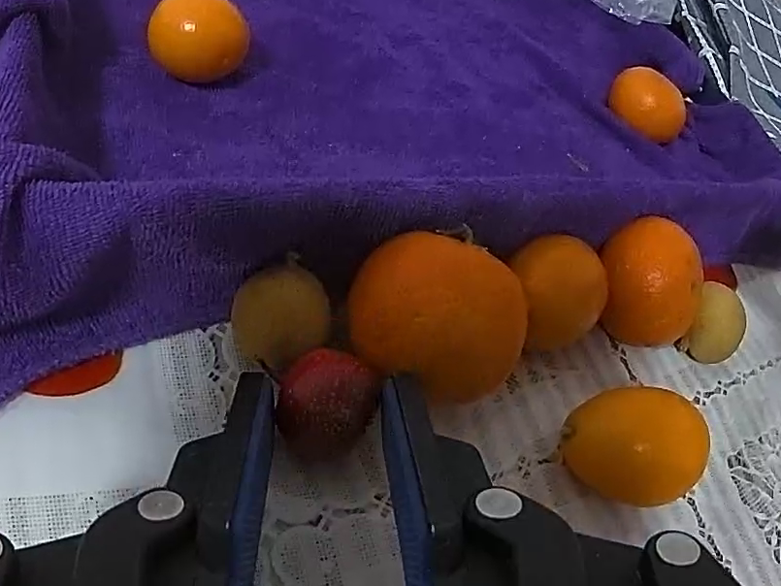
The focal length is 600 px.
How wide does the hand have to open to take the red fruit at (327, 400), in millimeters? 20 mm.
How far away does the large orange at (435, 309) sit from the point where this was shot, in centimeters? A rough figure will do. 12 cm.
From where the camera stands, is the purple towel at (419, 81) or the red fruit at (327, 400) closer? The red fruit.
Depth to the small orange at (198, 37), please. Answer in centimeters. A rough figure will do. 18 cm.
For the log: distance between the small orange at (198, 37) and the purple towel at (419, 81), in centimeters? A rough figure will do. 10 cm.
